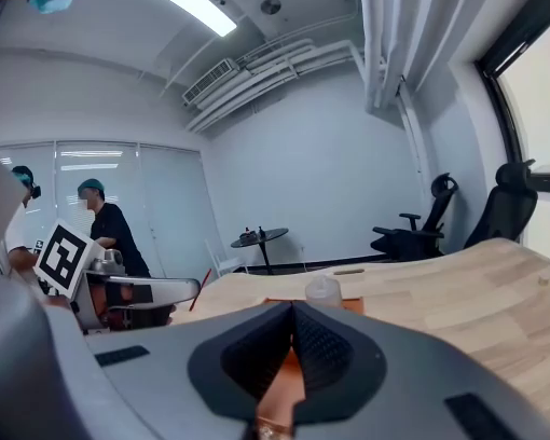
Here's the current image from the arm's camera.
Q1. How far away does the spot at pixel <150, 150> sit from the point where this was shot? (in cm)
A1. 192.9

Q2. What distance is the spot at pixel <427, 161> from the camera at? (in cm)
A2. 108.6

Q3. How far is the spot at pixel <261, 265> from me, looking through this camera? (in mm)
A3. 2691

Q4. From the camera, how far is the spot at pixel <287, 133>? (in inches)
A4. 83.6

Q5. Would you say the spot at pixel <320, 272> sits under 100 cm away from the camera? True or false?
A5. True.

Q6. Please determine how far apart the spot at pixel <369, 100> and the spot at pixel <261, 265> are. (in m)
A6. 2.762

